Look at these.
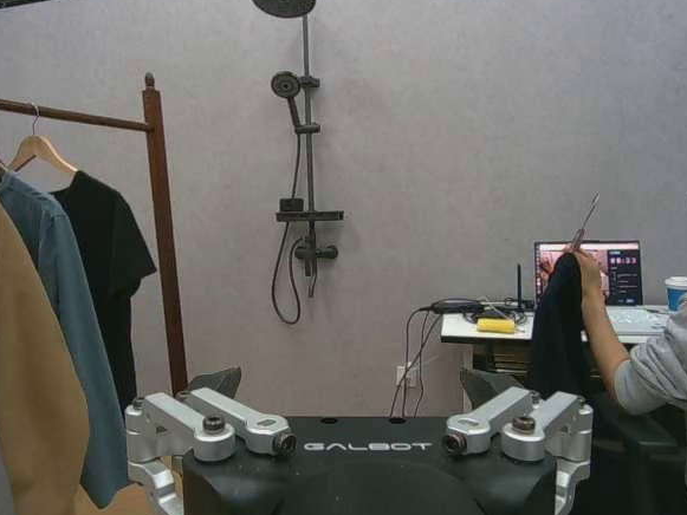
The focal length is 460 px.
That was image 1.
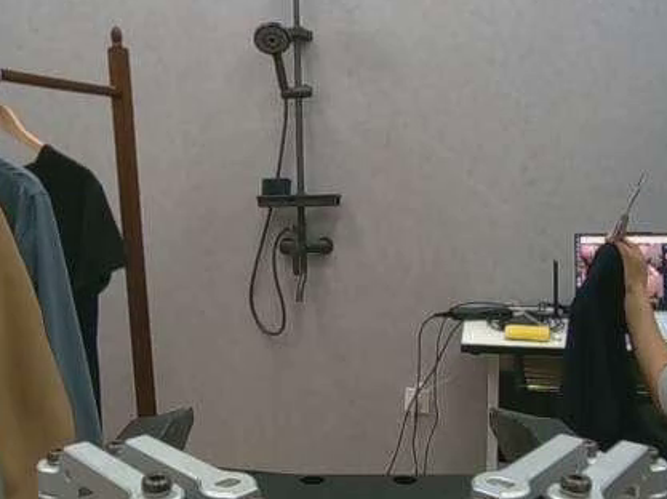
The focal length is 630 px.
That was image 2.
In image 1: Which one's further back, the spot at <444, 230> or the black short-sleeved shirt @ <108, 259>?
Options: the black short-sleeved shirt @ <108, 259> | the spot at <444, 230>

the spot at <444, 230>

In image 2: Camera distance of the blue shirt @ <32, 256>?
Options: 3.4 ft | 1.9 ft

3.4 ft

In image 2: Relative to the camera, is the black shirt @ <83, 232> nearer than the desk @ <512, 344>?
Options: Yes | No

Yes

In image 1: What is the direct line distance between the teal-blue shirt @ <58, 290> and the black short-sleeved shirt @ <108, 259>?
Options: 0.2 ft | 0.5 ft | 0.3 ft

0.5 ft

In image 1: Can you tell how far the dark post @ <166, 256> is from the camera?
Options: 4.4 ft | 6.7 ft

4.4 ft

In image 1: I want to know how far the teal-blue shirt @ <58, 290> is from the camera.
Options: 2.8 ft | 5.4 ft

2.8 ft

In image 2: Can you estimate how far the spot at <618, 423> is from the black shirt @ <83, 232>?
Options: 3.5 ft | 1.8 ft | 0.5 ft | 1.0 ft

3.5 ft

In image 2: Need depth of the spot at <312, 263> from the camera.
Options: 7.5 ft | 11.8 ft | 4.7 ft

7.5 ft

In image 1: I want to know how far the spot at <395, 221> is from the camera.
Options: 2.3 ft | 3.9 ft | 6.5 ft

6.5 ft

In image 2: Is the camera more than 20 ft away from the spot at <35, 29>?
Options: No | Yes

No

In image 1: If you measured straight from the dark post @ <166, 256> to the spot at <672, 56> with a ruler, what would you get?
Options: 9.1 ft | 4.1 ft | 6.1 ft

6.1 ft

